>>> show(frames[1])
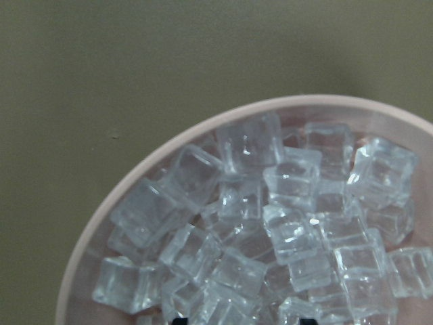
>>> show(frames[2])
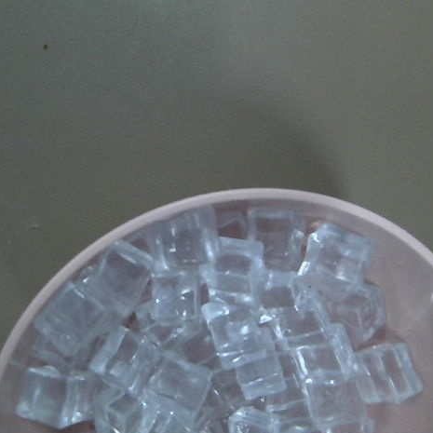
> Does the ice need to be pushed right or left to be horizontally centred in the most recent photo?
left
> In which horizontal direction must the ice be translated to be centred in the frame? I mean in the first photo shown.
right
